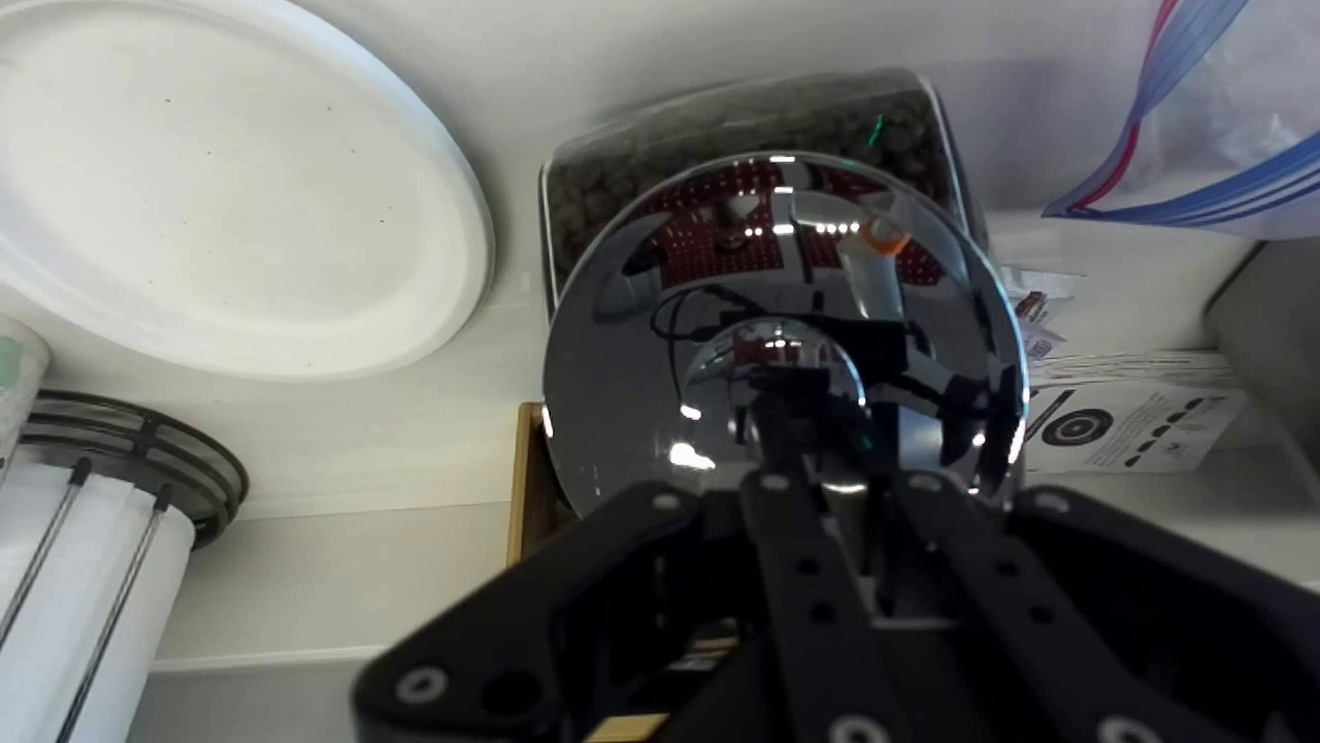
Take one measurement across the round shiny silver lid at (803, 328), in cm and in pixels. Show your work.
True span ≈ 12.2 cm
Opposite edges: (550, 337), (1015, 322)
Span in pixels = √((1015 − 550)² + (337 − 322)²) = 465 px
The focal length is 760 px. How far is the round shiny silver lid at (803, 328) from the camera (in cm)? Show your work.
Depth = focal length × true span / span in pixels = 760 × 12.2 / 465 = 19.9 cm
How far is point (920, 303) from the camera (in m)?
0.196
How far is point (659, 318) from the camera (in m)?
0.201
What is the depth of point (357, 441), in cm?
49.0
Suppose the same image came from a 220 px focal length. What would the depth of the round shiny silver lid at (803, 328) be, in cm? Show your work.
Depth = focal length × true span / span in pixels = 220 × 12.2 / 465 = 5.8 cm
